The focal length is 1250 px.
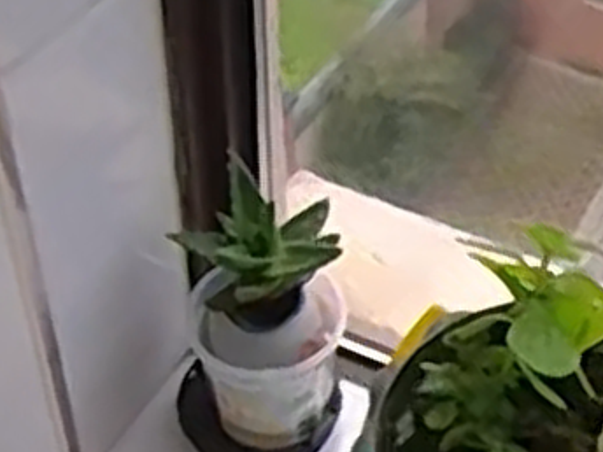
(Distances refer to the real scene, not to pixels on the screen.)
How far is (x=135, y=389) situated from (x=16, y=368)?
10.9cm

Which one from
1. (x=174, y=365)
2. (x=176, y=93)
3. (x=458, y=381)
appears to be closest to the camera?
(x=458, y=381)

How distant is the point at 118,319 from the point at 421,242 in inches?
10.12

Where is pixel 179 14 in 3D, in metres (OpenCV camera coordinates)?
(-0.062, -0.107, 0.636)

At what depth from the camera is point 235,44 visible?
0.664m

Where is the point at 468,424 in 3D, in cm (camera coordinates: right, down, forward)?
(6.5, 7.8, 48.6)

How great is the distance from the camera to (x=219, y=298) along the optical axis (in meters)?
0.706

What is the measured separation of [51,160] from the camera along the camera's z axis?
713mm

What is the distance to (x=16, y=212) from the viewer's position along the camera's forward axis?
2.031 ft

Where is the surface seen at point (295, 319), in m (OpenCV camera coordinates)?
(-0.003, 0.052, 0.701)

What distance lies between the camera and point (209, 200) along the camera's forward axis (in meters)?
0.709

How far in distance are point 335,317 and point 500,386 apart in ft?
0.788

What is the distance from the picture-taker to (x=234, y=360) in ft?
2.289

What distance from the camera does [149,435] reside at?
774mm

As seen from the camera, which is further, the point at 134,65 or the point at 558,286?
the point at 134,65

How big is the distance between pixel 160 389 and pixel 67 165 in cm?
15.6

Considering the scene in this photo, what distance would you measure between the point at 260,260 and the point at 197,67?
0.359ft

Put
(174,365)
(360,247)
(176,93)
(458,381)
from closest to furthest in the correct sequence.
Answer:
(458,381) → (176,93) → (174,365) → (360,247)

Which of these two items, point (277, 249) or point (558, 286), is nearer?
point (558, 286)

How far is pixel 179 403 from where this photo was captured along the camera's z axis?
0.778 m

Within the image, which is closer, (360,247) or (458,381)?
(458,381)

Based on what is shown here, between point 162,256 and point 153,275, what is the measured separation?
13mm

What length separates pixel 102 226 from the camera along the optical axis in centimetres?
74.5
